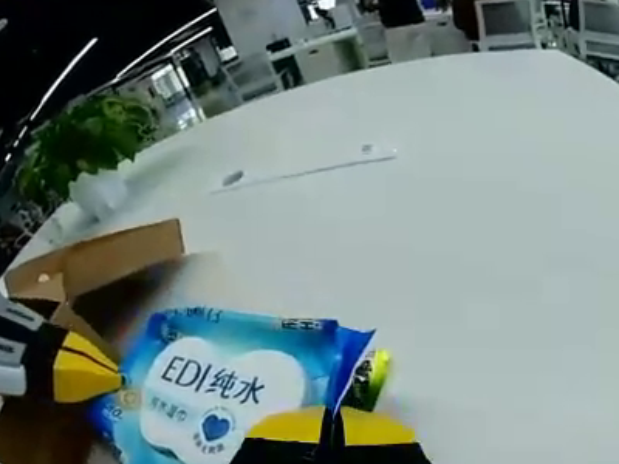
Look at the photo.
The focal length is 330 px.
depth reading for the point at (361, 124) - 49.3 centimetres
farther item, the point at (235, 314) vs the point at (412, 266) - the point at (412, 266)
distance camera to the point at (516, 197) - 24.0 centimetres
Euclidean distance the point at (557, 341) to the point at (198, 39) - 634.1 centimetres
further back: the point at (308, 28) or the point at (557, 341) - the point at (308, 28)
the point at (198, 39) depth estimate - 492.8 centimetres
range the point at (361, 124) to the point at (412, 266) - 33.0 centimetres
